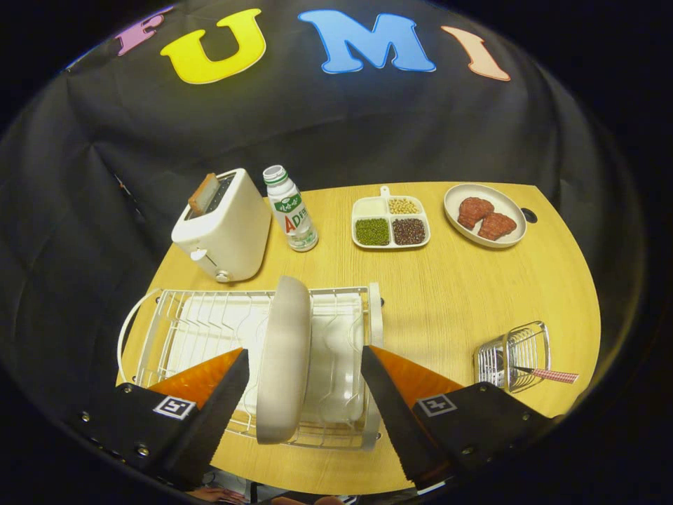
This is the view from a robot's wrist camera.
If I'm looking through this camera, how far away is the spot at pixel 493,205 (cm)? 44.9 cm
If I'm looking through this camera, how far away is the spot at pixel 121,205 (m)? 0.548 m
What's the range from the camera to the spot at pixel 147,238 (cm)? 68.3 cm
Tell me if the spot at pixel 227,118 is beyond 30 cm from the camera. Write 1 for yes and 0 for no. 1
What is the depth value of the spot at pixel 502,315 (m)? 0.297 m
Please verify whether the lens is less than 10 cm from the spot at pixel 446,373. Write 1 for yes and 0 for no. 0
